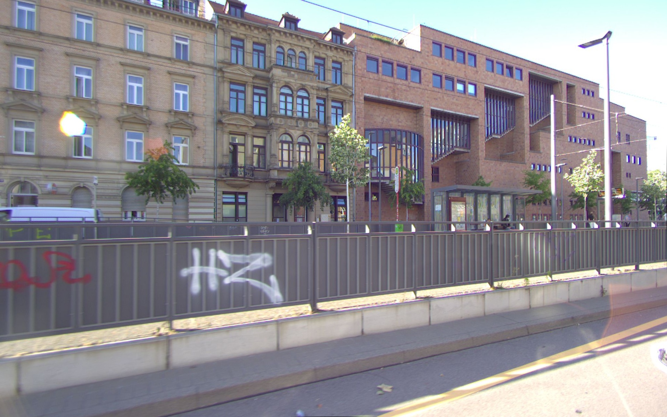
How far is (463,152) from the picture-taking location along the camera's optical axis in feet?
144

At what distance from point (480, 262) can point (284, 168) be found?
78.6 ft

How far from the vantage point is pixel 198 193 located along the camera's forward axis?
25747mm

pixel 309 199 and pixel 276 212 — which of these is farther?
pixel 276 212

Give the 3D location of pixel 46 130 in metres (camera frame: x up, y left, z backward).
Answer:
(4.88, 18.36, -21.70)

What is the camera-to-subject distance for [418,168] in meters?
35.0

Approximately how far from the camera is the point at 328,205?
101 ft

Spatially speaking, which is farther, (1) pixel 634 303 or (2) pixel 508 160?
(2) pixel 508 160

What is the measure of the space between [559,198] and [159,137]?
49642 millimetres

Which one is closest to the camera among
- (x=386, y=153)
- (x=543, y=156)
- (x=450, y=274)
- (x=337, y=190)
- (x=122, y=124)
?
(x=450, y=274)

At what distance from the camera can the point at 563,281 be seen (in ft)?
18.6

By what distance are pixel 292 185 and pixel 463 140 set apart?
23352 mm

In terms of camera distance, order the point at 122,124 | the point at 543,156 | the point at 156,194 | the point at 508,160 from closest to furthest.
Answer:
1. the point at 156,194
2. the point at 122,124
3. the point at 508,160
4. the point at 543,156

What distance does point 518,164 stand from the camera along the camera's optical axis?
1713 inches

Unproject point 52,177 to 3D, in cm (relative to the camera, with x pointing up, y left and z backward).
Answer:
(207, 1802, -2173)

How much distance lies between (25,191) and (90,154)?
4.19m

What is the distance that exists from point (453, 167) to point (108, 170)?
119 ft

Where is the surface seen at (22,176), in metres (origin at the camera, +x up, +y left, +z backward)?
(2.04, 19.30, -21.08)

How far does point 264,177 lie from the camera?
2717cm

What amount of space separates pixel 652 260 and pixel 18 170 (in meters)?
29.8

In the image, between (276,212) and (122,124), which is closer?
(122,124)

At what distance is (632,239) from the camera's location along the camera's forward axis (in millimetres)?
6991

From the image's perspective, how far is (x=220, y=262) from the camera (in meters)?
3.31
